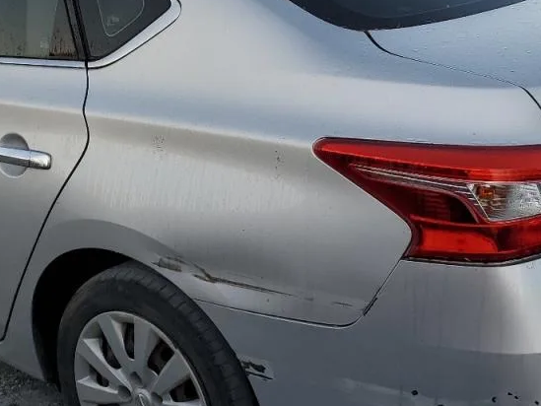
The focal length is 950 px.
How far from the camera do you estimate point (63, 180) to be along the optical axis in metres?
2.29

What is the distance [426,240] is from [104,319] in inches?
36.5

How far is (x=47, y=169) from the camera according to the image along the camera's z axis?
2.32 meters

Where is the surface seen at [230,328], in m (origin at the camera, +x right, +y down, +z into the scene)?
(-0.09, 0.27, 2.06)

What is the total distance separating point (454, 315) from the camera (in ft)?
5.85

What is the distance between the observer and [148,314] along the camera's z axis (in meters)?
2.21

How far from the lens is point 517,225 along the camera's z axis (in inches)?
69.3

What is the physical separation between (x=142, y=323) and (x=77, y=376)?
36 centimetres

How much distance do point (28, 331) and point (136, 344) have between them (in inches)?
17.8

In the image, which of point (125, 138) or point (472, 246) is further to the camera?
point (125, 138)

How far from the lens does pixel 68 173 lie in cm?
228

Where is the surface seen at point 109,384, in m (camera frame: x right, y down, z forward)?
(-0.42, 0.47, 2.43)

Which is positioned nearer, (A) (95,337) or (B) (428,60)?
(B) (428,60)

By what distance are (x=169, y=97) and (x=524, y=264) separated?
0.84 meters

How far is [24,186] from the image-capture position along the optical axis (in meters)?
2.38

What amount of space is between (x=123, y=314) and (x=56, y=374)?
0.55m

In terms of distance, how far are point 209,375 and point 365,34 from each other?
0.83 metres

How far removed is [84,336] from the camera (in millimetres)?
2429

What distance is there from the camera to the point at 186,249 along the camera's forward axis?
2.07m

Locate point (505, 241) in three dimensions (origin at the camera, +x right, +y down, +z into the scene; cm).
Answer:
(42, 7, 176)

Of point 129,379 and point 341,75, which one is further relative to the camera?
point 129,379
